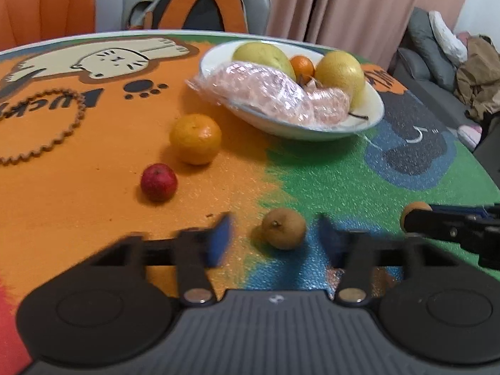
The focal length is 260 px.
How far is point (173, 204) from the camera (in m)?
0.171
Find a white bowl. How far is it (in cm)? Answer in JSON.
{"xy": [370, 121], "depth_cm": 25.0}
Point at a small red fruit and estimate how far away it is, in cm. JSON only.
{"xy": [158, 182], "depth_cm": 15.9}
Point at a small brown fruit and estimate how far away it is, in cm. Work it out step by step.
Pixel: (283, 232)
Edge pixels: (262, 220), (304, 237)
Apparent size = √((304 − 262)² + (237 − 220)²) = 45 px
True size ≈ 2.8 cm
Distance from the camera = focal length × true size ÷ apparent size = 260 × 2.8 ÷ 45 = 16.2 cm
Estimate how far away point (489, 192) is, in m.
0.273
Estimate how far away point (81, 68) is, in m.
0.277
